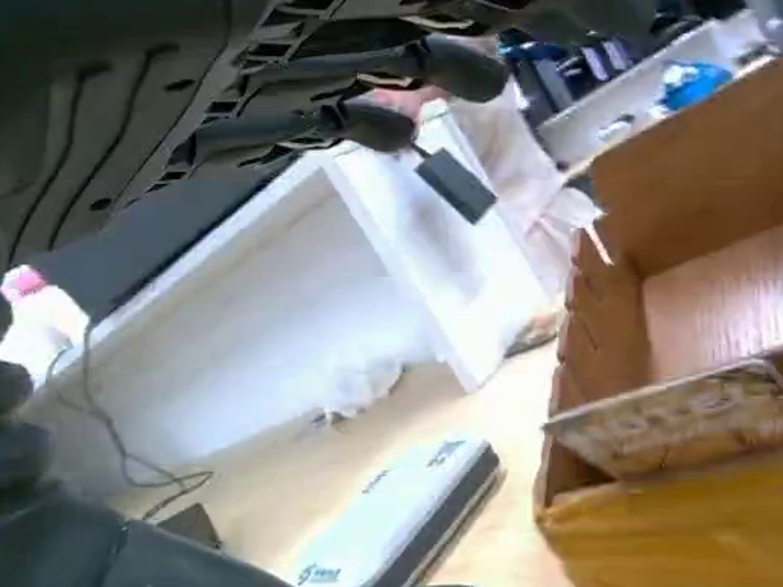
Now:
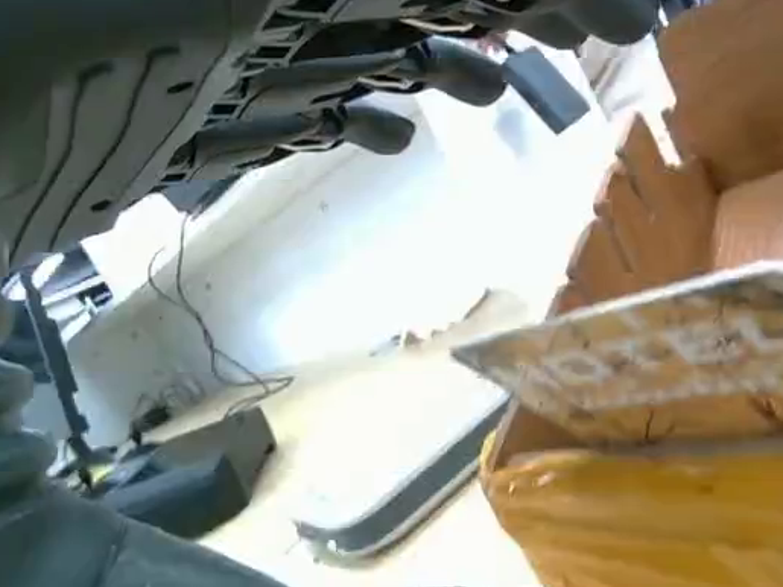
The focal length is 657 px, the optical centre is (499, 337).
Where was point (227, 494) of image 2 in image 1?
out of view
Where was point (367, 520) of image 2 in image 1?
[374, 583]
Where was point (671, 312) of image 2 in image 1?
[693, 388]
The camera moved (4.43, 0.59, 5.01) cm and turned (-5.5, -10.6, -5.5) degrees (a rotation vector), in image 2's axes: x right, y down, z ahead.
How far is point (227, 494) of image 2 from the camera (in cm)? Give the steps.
Match in image 1: out of view, so can't triangulate
Depth by eye ≈ 40.3 cm
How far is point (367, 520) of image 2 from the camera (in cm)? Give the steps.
Match in image 1: (374, 583)
Lens distortion: small
Corrected for the turn = (374, 583) rotated by (5.5, 10.6, 5.5) degrees = (480, 503)
Disparity in x = 480 - 367 = 113 px
Pixels from centre = 480 - 499 = -19 px
Depth = (focal length * move right - pixels from centre * move ahead) / disparity = (657 * 4.43 - (-19) * 5.01) / 113 = (2910.51 - (-95.19)) / 113 = 3005.7 / 113 = 26.6 cm
